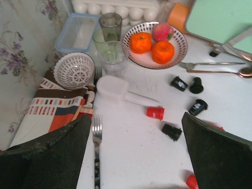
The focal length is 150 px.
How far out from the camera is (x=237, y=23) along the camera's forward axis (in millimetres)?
435

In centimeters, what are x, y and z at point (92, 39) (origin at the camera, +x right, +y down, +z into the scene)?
(-10.1, -16.4, 45.7)

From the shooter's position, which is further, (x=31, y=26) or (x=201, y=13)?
(x=201, y=13)

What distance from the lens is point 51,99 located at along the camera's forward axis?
424mm

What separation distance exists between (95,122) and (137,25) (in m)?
0.351

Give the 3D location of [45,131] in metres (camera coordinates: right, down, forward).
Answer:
(-0.199, 0.089, 0.377)

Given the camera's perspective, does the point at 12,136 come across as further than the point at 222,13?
No

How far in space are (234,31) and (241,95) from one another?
188 mm

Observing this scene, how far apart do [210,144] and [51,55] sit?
537 millimetres

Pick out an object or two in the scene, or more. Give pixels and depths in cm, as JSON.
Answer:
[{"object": "white scoop", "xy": [114, 90], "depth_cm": 40.7}, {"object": "capsules", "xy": [171, 132], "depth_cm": 36.5}, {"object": "fork", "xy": [96, 153], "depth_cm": 36.6}, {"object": "striped cloth", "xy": [51, 110], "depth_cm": 40.6}, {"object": "red capsule", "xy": [155, 113], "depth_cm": 39.0}]

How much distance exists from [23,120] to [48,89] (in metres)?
0.105

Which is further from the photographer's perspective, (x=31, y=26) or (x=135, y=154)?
(x=31, y=26)

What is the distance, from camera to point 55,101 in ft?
1.374

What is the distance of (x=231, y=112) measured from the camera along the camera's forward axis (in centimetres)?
41.8

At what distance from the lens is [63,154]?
9.2cm

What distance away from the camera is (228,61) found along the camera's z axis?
499mm

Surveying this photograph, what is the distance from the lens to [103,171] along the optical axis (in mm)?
354

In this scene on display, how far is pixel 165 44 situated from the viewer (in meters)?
0.459
